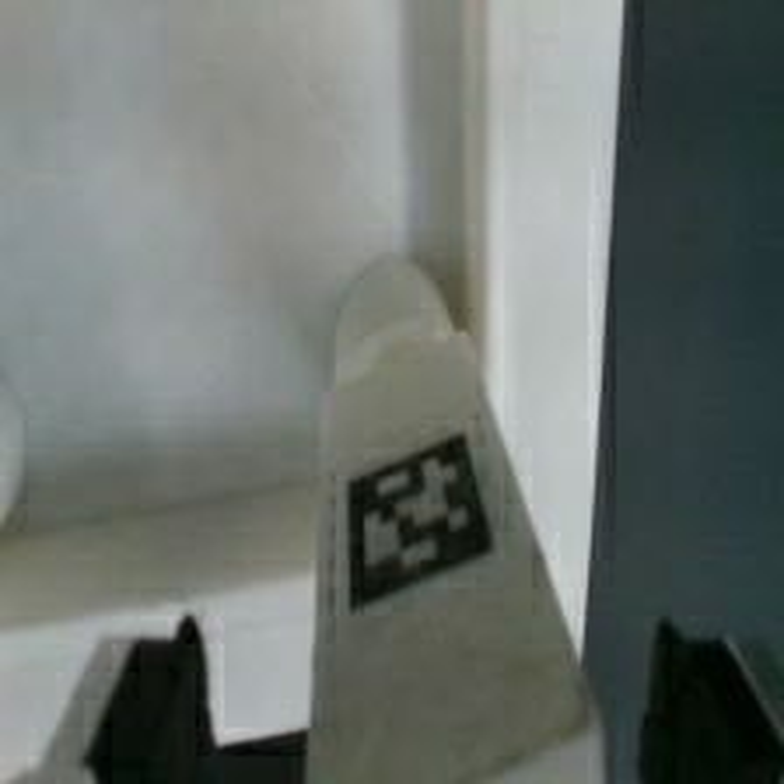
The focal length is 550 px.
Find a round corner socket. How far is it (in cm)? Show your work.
Location: (393, 313)
Endpoints: (337, 332), (435, 293)
Size in pixels = √((435 − 337)² + (332 − 293)²) = 105 px
Actual size ≈ 2.5 cm
Distance from the camera = focal length × actual size ÷ size in pixels = 550 × 2.5 ÷ 105 = 13.1 cm
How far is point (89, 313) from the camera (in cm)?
14.3
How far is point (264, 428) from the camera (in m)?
0.15
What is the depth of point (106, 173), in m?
0.14
